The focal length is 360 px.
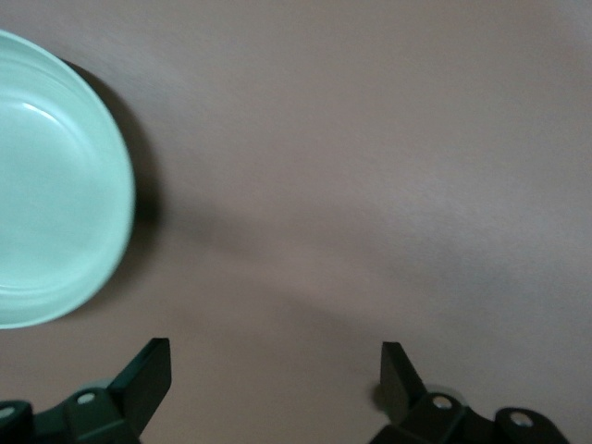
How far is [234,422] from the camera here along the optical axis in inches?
11.78

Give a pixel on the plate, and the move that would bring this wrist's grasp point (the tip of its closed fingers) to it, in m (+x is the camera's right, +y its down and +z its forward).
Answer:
(55, 194), offset (-0.164, -0.085, 0.091)

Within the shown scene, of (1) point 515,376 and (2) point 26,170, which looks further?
(1) point 515,376

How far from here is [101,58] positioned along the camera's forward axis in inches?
9.71

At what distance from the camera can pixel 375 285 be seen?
0.283 meters

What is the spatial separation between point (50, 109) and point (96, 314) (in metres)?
0.154

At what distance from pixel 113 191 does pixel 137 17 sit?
12.1cm

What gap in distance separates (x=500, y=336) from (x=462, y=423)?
0.235 m

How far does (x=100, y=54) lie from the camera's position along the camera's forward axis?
246 millimetres

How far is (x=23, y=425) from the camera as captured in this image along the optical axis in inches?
3.76

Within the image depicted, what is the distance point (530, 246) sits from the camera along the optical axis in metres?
0.282

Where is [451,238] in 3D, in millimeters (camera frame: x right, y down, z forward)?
(119, 9, 278)

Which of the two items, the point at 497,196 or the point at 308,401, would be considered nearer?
the point at 497,196

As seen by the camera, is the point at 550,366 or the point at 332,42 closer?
the point at 332,42

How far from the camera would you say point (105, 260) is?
0.251 meters

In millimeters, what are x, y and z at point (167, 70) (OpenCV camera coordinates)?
(-92, -109, 250)

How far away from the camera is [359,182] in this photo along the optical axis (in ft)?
0.880

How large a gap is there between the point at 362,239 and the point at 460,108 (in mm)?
120
